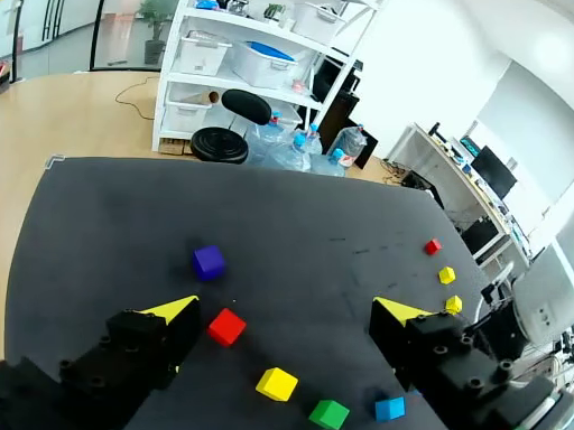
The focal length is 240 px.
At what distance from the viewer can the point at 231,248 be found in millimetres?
322

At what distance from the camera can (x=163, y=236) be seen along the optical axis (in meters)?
0.285

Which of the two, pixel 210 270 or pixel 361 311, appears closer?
pixel 210 270

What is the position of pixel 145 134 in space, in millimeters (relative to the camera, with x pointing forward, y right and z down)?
(1446, -1046, -593)

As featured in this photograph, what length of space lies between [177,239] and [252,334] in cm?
15.8

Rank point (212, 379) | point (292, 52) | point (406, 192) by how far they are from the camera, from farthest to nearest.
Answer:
point (292, 52) > point (406, 192) > point (212, 379)

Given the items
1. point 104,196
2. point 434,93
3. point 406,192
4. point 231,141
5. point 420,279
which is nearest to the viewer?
point 104,196

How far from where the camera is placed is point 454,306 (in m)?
0.401

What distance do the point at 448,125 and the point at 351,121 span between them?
68.72 inches

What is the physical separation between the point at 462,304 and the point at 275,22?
162.8 centimetres

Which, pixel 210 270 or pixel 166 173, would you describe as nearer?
pixel 210 270

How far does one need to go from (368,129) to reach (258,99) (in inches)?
68.83

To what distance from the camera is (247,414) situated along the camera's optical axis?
183 mm

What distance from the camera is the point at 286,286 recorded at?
0.318 metres

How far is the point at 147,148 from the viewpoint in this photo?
1.373m

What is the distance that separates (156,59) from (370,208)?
3.128m

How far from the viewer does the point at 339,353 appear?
0.276 m

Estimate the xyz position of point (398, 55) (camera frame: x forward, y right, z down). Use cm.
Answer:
(181.4, 115.0, -163.8)

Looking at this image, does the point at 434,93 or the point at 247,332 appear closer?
the point at 247,332

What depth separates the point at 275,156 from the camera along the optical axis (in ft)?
4.190

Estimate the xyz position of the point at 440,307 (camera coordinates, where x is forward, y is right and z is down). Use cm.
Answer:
(41.8, 34.3, 20.7)

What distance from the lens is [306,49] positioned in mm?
1591

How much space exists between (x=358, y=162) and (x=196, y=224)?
7.420 feet
